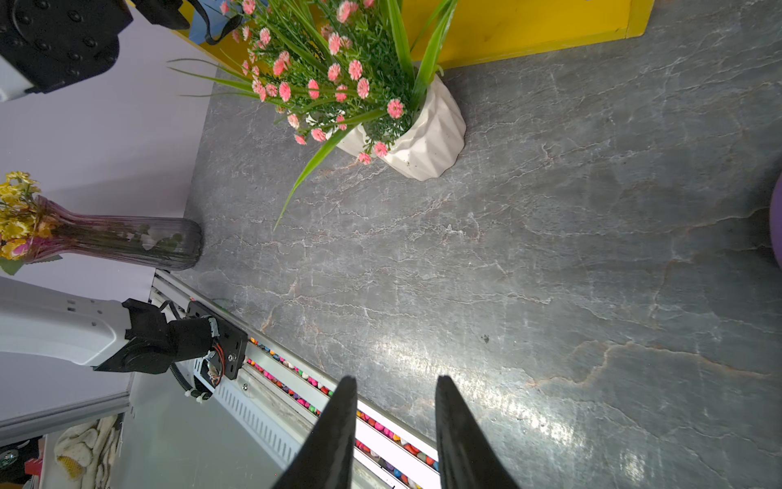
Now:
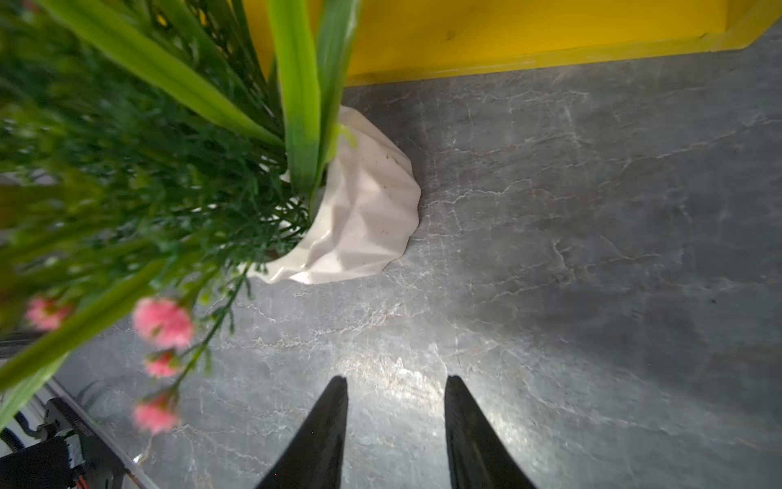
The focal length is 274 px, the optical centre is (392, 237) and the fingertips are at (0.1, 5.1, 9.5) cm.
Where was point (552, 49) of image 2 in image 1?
[542, 42]
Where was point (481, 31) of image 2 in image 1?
[504, 35]
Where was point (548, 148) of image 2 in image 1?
[540, 95]
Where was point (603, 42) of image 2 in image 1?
[569, 37]
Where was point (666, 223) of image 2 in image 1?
[601, 127]
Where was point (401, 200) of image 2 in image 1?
[458, 125]
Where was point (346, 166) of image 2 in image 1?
[435, 91]
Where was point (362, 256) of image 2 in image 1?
[435, 147]
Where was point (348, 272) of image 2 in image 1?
[427, 157]
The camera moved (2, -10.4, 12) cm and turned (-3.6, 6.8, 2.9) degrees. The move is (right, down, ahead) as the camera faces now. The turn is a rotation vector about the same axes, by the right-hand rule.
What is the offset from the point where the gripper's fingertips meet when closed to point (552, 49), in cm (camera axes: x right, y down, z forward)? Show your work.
Match in image 1: (542, 42)
Lens distortion: small
With the camera's turn undone = (542, 42) rotated by (3.6, -6.8, -2.9) degrees = (498, 20)
Disparity in x = 498 − 552 = -54 px
Pixels from centre = 498 − 392 = 106 px
Depth = (focal length × move right − pixels from centre × move ahead) ÷ disparity = (274 × 2 − 106 × 12) ÷ (-54) = (548 − 1272) ÷ (-54) = -724 ÷ (-54) = 13.4 cm
Right of the camera ≈ 7.8 cm
Down from the camera ≈ -8.6 cm
From the fingertips = (right, down, depth) − fingertips = (7.8, -8.6, 13.4) − (0.1, 5.1, 9.5) = (7.7, -13.7, 3.9) cm
Is that point where the fingertips would close? no
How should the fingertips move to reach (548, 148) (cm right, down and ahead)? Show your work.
Match in image 1: (540, 95)
Lens distortion: small, but non-square pixels can throw off triangulation
Estimated depth ≈ 14.4 cm
Right of the camera ≈ 8.2 cm
Down from the camera ≈ -4.4 cm
From the fingertips = (right, down, depth) − fingertips = (8.2, -4.4, 14.4) − (0.1, 5.1, 9.5) = (8.1, -9.5, 4.9) cm
Is that point where the fingertips would close? no
